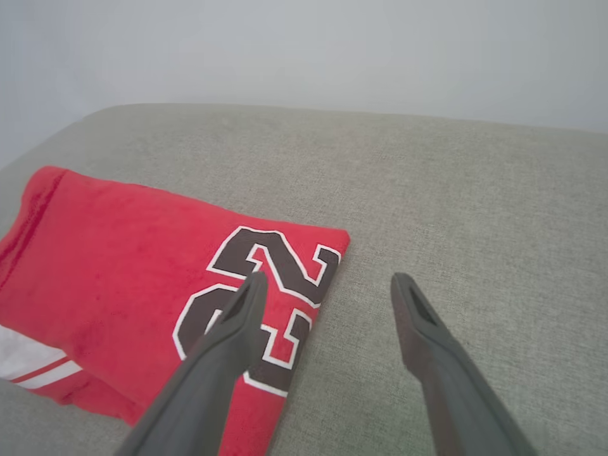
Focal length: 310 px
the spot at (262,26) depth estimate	56.3 cm.
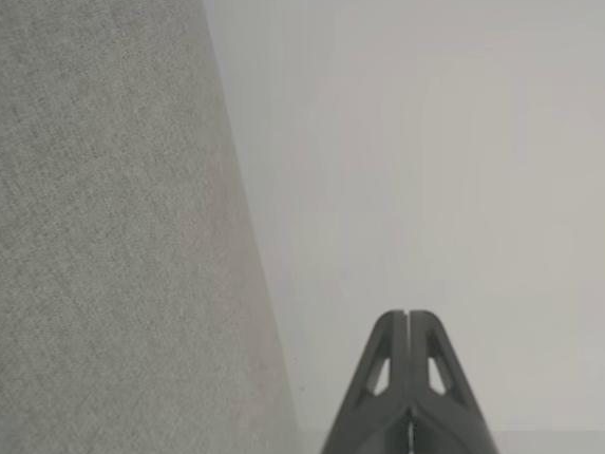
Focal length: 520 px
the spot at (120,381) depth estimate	25.0 cm.
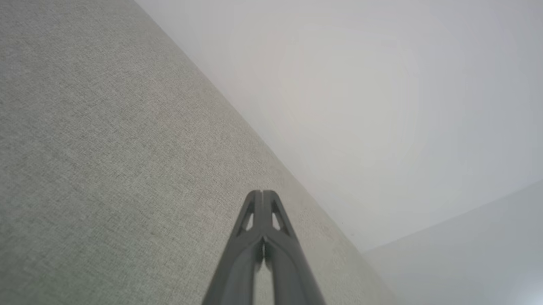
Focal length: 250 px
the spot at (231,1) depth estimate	48.9 cm.
